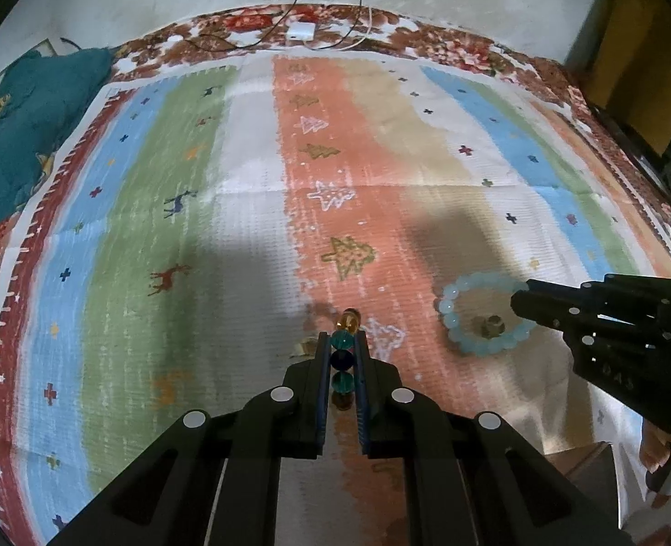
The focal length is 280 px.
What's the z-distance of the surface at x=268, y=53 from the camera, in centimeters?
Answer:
About 44.4 cm from the camera.
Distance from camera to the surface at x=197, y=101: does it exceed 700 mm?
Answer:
no
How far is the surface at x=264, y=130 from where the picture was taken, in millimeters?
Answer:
It's roughly 298 mm from the lens.
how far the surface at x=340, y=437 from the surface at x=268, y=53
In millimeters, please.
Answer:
~643 mm
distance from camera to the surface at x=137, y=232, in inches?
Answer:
I'd say 8.3 in.
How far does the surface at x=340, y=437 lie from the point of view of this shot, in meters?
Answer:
Looks like 0.149 m.
